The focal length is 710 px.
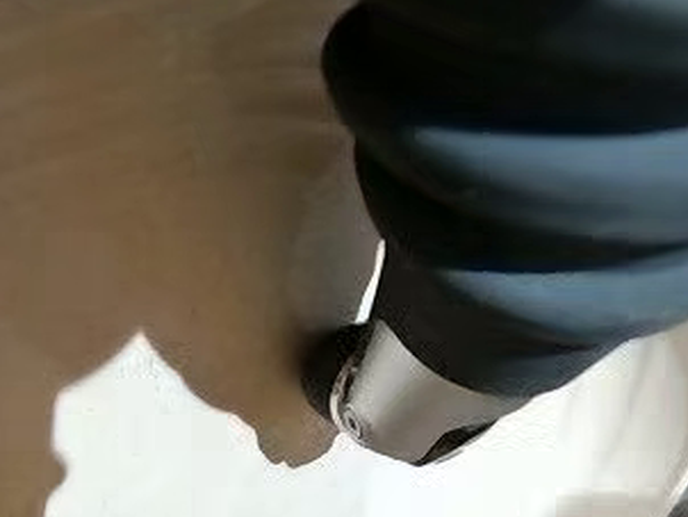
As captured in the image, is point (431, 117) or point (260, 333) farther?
point (260, 333)

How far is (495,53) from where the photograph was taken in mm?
58

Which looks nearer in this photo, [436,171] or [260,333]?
[436,171]

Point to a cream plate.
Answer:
(33,253)

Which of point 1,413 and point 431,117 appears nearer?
point 431,117

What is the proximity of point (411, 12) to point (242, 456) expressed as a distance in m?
0.099

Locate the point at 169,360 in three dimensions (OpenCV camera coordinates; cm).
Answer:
(-2.9, 1.7, 11.6)

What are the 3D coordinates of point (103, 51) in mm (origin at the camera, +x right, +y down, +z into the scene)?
(-27, -23, 81)

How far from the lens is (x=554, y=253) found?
0.067 metres

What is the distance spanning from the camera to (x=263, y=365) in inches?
4.95

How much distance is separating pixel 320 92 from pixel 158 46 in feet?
0.071

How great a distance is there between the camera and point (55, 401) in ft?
0.361

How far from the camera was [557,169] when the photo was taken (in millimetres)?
61

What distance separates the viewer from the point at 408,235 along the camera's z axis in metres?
0.072

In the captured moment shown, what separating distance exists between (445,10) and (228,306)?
6.8cm

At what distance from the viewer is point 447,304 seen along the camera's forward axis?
7.7cm

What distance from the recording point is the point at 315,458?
0.484ft
